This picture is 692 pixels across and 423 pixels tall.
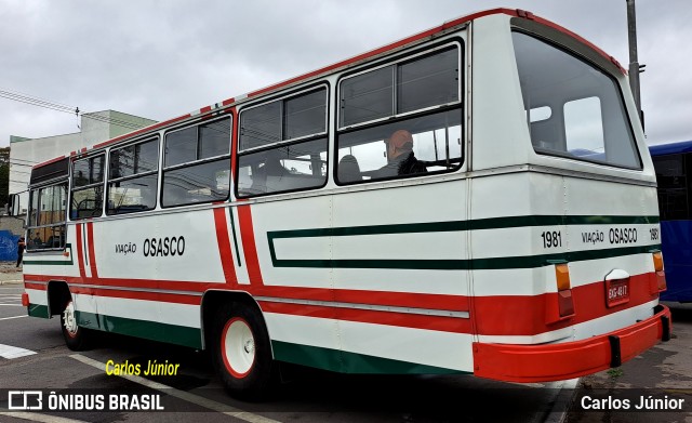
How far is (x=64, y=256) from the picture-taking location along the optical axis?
8188 mm

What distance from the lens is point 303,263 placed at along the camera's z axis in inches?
183

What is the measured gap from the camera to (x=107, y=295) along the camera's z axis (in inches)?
285

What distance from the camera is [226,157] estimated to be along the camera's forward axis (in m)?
5.54

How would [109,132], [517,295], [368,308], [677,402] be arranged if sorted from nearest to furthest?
[517,295]
[368,308]
[677,402]
[109,132]

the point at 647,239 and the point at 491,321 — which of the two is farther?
the point at 647,239

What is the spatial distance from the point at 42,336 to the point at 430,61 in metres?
8.63

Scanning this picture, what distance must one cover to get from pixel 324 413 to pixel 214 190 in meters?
2.53

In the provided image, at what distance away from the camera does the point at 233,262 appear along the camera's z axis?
5340 mm

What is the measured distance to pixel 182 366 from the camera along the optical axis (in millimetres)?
6938

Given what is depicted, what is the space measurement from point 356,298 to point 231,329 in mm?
1851

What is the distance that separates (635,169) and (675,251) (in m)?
5.77

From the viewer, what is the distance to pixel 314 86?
474 cm

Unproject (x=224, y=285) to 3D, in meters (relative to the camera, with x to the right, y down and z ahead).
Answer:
(-1.25, 0.75, 5.43)

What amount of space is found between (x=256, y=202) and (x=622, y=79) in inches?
148

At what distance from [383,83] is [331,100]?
54 cm

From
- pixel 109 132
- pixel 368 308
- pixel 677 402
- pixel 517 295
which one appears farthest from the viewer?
pixel 109 132

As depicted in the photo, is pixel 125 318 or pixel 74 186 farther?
pixel 74 186

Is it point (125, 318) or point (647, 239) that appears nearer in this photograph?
point (647, 239)

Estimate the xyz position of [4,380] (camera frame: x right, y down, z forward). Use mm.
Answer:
(-4131, 2042, 6426)

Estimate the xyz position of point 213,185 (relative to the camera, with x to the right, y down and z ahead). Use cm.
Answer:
(-142, -28, 570)

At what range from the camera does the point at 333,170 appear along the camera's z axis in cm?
448

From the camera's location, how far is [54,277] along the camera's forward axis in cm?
839
